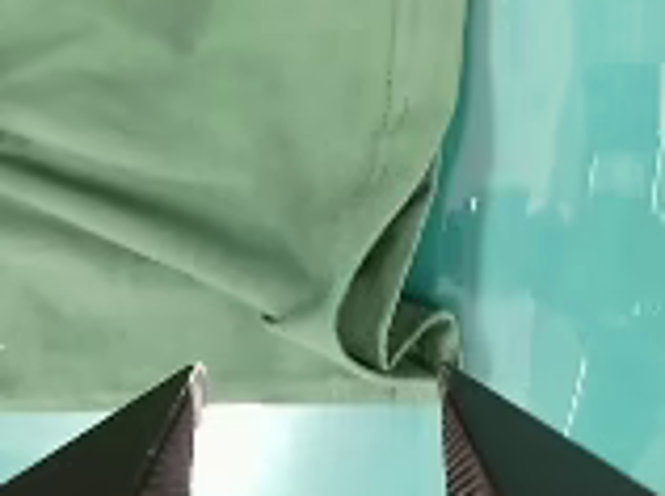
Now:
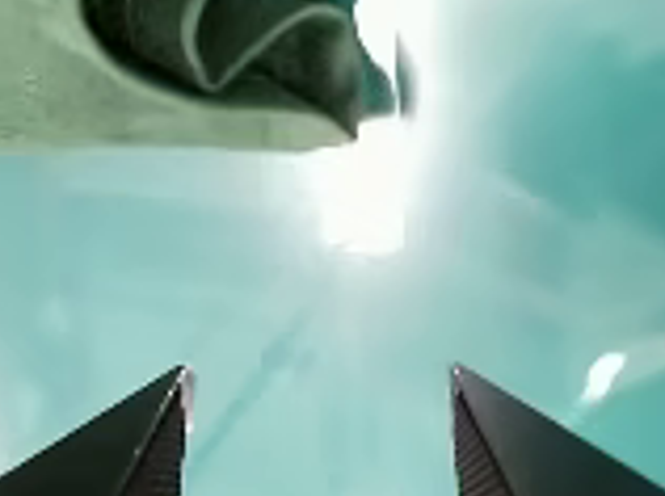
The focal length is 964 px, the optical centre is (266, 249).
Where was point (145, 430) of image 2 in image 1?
on the gripper
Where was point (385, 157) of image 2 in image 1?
hidden
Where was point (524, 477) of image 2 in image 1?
on the gripper
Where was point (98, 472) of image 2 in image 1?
on the gripper
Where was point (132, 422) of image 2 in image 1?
on the gripper
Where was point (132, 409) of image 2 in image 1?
on the gripper
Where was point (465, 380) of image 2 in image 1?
on the gripper
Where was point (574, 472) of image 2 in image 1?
on the gripper
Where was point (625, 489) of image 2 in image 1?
on the gripper
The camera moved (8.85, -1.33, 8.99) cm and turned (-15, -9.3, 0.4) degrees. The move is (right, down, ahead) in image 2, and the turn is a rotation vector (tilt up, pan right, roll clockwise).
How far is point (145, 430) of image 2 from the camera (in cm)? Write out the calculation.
Same point in image 1: it moves with the camera, so can't triangulate
Depth ~ 13.8 cm
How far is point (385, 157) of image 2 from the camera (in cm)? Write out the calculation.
Same point in image 1: hidden, so can't triangulate
Depth ~ 23.2 cm
